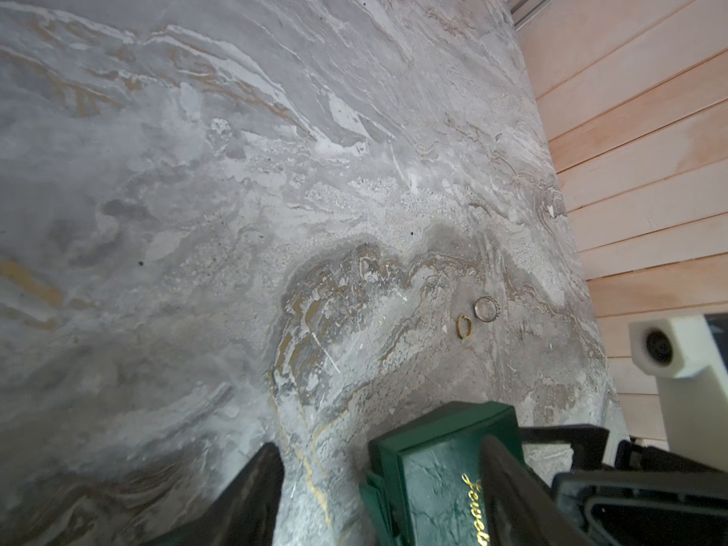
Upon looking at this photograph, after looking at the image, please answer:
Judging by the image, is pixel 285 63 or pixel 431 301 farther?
pixel 431 301

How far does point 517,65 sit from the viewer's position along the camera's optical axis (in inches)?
17.40

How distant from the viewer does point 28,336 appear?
0.105 metres

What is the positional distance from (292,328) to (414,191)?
0.142m

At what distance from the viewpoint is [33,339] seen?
105mm

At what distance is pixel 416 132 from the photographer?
0.257 meters

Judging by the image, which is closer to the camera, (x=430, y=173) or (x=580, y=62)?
(x=430, y=173)

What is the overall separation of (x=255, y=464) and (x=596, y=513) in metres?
0.147

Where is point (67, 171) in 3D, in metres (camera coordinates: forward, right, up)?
(0.119, -0.108, 0.035)

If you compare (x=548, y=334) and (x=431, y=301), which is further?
(x=548, y=334)

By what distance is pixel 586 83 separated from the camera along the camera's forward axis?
1.511 ft

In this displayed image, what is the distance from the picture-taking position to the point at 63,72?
124 millimetres

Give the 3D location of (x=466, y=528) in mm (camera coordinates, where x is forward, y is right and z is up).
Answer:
(152, 53, -123)

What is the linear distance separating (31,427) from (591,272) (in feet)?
2.112

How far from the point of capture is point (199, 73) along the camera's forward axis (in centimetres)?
15.6

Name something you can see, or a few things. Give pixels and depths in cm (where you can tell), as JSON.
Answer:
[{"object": "silver ring", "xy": [487, 308]}, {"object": "marble table", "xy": [189, 212], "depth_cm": 14.1}, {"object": "small gold ring", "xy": [464, 326]}, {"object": "green box", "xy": [434, 472], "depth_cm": 14.9}]

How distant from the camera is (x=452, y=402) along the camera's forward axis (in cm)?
21.8

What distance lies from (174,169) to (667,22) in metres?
0.610
